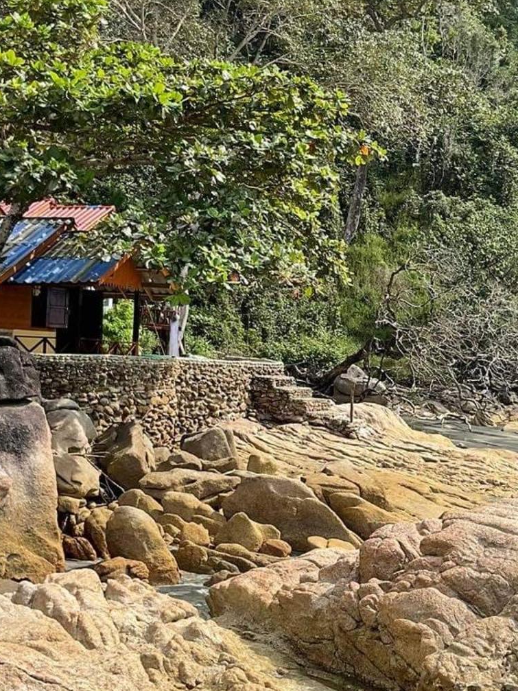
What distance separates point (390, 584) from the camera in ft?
29.2

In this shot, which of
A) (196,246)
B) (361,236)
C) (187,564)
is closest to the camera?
(187,564)

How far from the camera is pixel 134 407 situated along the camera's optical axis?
17.4 metres

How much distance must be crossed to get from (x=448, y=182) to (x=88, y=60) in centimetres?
2457

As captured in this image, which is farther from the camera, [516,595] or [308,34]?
[308,34]

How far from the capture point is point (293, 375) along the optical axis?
27.1 meters

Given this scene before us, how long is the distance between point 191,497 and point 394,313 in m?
16.4

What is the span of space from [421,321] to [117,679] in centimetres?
2298

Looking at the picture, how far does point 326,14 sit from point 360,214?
762 cm

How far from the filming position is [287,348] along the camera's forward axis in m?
28.4

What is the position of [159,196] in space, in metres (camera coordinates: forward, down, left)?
(15.36, -2.16, 1.43)

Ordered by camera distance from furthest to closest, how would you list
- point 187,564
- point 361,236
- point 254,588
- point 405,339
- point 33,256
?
point 361,236 → point 405,339 → point 33,256 → point 187,564 → point 254,588

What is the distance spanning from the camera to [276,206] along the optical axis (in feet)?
50.7

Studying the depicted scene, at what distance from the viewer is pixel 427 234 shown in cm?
3323

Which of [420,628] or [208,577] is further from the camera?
[208,577]

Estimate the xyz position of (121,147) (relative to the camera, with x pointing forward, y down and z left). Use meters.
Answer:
(14.57, -2.72, 1.88)

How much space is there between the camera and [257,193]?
597 inches

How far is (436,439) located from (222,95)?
8919 mm

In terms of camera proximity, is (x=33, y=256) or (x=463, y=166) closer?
(x=33, y=256)

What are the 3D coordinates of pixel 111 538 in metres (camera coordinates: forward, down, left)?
(11.67, 2.15, 1.63)

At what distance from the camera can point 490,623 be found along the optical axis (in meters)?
8.22

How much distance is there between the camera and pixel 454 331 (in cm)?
2686

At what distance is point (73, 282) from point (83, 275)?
0.84 ft
